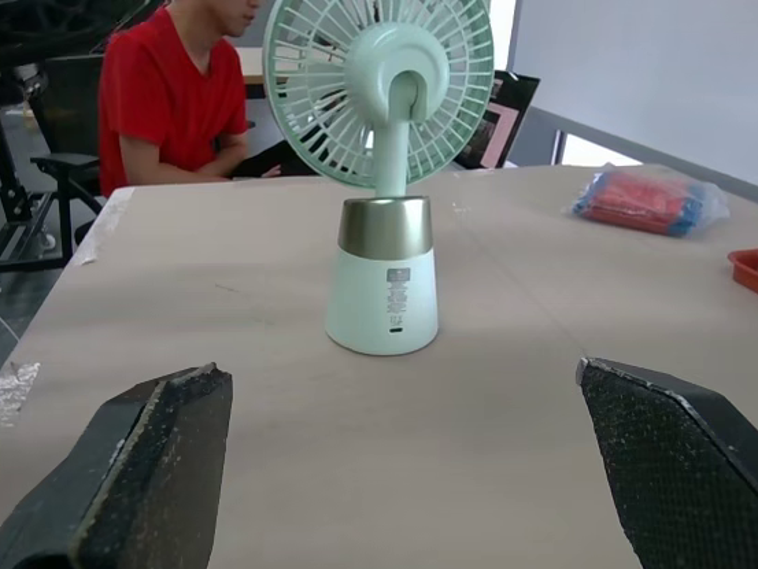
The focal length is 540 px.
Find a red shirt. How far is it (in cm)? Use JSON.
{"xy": [182, 103], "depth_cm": 109.6}
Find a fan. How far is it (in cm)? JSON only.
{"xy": [383, 165], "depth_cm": 32.3}
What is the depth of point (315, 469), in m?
0.269
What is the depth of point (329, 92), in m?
0.314
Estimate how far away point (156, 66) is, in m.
1.033
